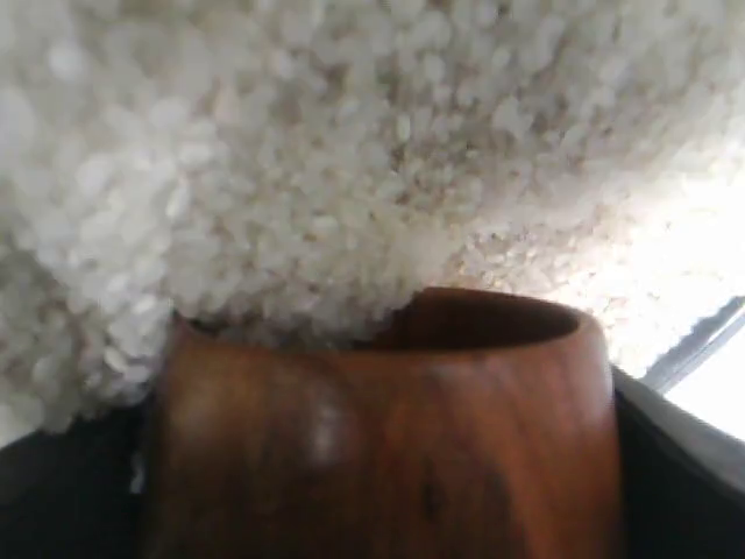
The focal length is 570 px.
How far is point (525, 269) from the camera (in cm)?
12.2
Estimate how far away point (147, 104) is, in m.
0.066
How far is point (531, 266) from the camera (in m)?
0.122
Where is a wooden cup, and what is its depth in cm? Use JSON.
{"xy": [384, 409], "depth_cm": 6.7}
